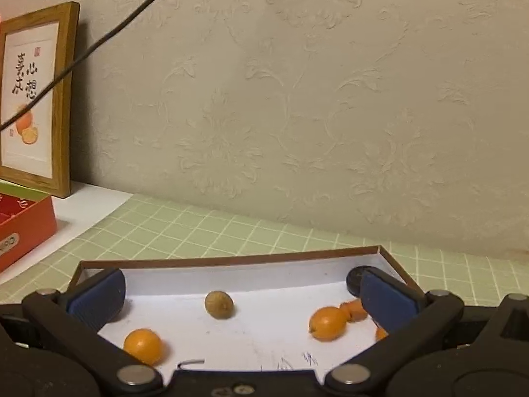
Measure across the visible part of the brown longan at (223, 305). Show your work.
Actual size ≈ 2.9 cm
Opposite edges: (203, 305), (234, 305)
Apparent size = 234 - 203 = 31 px
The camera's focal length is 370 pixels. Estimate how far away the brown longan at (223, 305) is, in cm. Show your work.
Depth = focal length · actual size / apparent size = 370 · 2.9 / 31 = 34.6 cm
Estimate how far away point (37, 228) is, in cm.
43.3
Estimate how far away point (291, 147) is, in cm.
50.8
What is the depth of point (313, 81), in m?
0.468
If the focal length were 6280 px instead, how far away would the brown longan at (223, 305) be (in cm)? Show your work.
Depth = focal length · actual size / apparent size = 6280 · 2.9 / 31 = 587.5 cm
